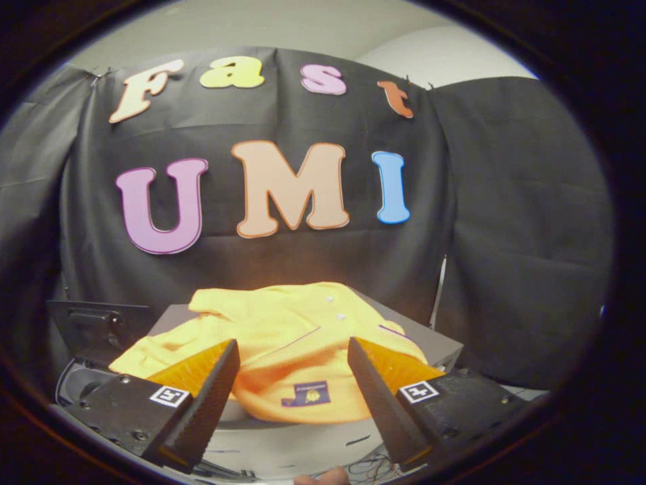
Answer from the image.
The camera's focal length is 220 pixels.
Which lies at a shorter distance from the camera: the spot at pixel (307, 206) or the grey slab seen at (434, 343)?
the grey slab seen at (434, 343)

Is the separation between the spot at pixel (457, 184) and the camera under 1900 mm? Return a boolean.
true

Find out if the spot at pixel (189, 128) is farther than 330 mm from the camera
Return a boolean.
true

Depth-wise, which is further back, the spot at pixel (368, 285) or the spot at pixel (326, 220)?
the spot at pixel (368, 285)

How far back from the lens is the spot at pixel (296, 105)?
around 580 mm

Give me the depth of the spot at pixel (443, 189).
around 855 mm

